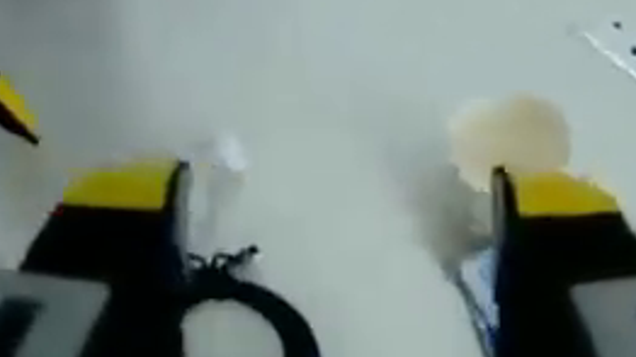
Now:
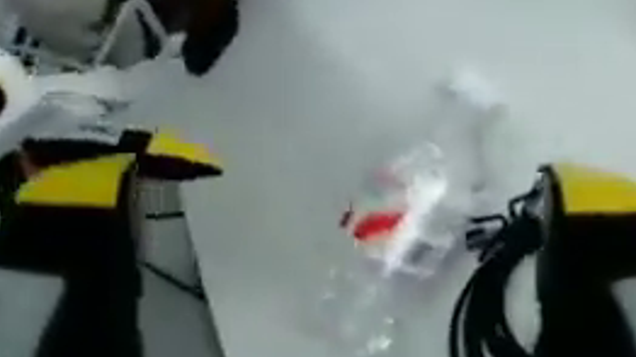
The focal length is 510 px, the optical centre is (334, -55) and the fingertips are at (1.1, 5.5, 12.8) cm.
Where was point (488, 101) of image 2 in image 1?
[234, 168]
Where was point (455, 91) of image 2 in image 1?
[213, 139]
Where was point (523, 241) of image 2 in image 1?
[209, 289]
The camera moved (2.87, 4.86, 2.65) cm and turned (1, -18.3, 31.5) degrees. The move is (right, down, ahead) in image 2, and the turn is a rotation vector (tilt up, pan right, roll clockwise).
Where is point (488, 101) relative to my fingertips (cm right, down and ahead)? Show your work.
Same point in image 1: (234, 168)
Lens distortion: too large to triangulate
Estimated depth: about 26.2 cm
Right of the camera: about 8.4 cm
Down from the camera: about 8.6 cm
From the fingertips = (right, down, depth) - fingertips = (8.4, 8.6, 26.2) - (1.1, 5.5, 12.8) = (7.3, 3.1, 13.4) cm
Between the fingers? no
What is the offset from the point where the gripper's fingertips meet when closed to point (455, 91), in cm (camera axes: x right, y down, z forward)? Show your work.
Same point in image 1: (213, 139)
Lens distortion: too large to triangulate
Estimated depth: about 26.6 cm
Right of the camera: about 6.6 cm
Down from the camera: about 8.0 cm
From the fingertips = (right, down, depth) - fingertips = (6.6, 8.0, 26.6) - (1.1, 5.5, 12.8) = (5.5, 2.5, 13.8) cm
Between the fingers? no
